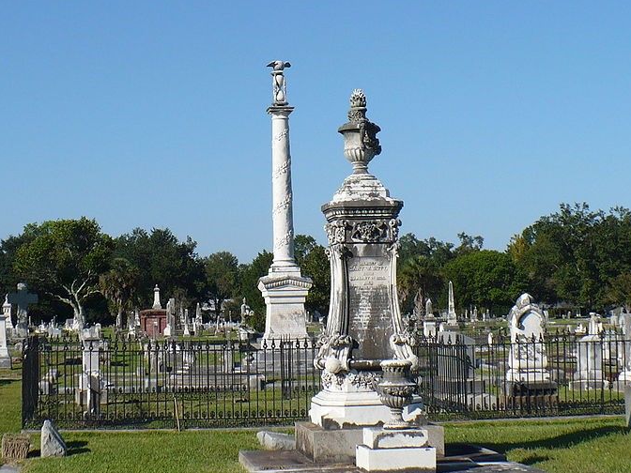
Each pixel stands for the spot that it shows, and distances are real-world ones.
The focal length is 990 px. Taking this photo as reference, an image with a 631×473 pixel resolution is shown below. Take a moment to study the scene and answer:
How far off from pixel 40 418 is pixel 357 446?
8067mm

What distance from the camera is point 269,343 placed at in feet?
93.8

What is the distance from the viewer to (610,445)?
14031 millimetres

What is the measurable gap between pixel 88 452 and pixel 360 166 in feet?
18.6

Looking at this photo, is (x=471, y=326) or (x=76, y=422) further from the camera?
(x=471, y=326)

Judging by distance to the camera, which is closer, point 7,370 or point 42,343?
point 42,343

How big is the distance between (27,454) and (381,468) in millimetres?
5728

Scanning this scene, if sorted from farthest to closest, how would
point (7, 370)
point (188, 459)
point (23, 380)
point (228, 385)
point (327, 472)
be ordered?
point (7, 370) > point (228, 385) > point (23, 380) > point (188, 459) > point (327, 472)

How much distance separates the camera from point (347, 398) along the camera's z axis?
1239 cm

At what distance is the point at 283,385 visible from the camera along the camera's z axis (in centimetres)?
1902

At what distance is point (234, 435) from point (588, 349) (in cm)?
1174

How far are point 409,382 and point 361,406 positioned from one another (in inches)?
57.6

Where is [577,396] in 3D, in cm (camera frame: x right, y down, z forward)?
(577, 352, 2190)

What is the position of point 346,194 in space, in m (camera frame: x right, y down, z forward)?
(0.41, -0.54, 12.91)

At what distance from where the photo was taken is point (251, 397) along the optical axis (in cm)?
2196

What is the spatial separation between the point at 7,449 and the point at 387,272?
5.96m

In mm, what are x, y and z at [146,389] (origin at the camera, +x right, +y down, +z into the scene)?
(-4139, 3726, 24152)

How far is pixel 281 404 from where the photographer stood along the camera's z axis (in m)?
19.4

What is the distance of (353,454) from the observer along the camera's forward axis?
12.0 m

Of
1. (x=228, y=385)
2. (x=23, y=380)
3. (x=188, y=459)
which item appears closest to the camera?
(x=188, y=459)

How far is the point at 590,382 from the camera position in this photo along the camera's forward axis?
937 inches

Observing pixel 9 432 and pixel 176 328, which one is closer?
pixel 9 432

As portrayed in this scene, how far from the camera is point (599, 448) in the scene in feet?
45.2
